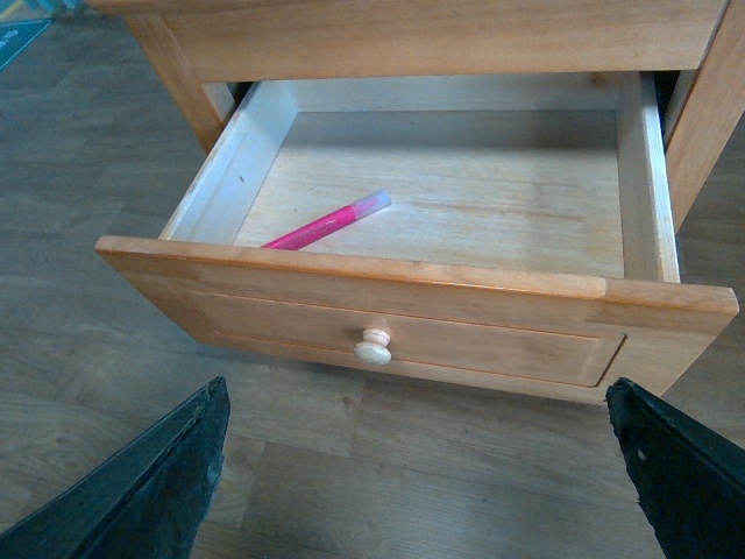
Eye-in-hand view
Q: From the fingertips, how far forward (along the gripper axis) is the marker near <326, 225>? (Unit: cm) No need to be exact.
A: About 31 cm
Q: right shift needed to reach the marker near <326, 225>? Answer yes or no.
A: No
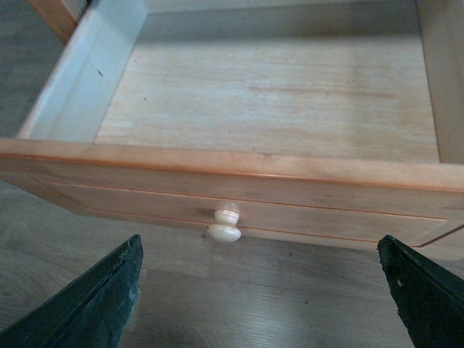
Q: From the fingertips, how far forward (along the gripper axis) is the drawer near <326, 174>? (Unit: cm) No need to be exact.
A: About 5 cm
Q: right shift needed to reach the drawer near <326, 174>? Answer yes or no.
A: Yes
